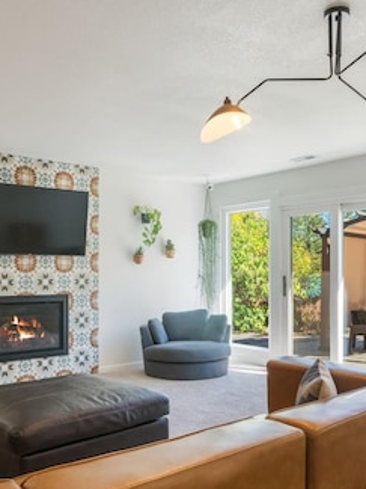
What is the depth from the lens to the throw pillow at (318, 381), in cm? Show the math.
Opposite edges: (317, 358), (316, 401)
Real span across the line of sight ≈ 18.6 cm
Apparent span = √((317 - 316)² + (401 - 358)²) = 43 px
Focal length ≈ 490 px
Depth = focal length · real span / apparent span = 490 · 18.6 / 43 = 212.0 cm
